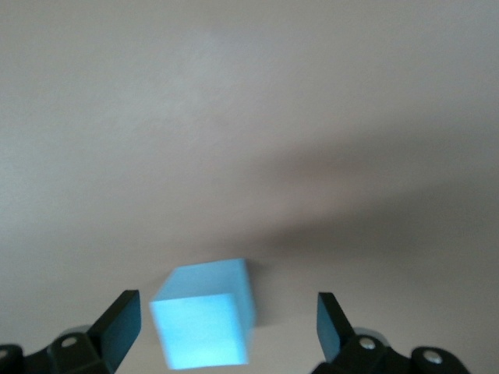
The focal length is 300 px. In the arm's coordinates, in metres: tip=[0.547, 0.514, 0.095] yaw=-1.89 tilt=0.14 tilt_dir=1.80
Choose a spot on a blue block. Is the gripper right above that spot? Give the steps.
Blue block: at (203, 324)
Where the gripper would land: (251, 237)
Offset right in the picture ≈ -0.023 m
Offset up in the picture ≈ -0.033 m
Picture right, in the arm's axes = (cos(yaw), sin(yaw)) = (cos(-1.89), sin(-1.89)) = (-0.314, -0.949)
Picture up, in the arm's axes = (-sin(yaw), cos(yaw)) = (0.949, -0.314)
Move = offset right · picture right + offset up · picture up = -0.023 · (-0.314, -0.949) + (-0.033) · (0.949, -0.314) = (-0.024, 0.032) m
New position = tip + move = (0.547, 0.514) + (-0.024, 0.032) = (0.523, 0.546) m
Distance to move = √((-0.024)² + 0.032²) = 0.040 m
Lined up (within 0.02 m)? 0.040 ≥ 0.02, so no
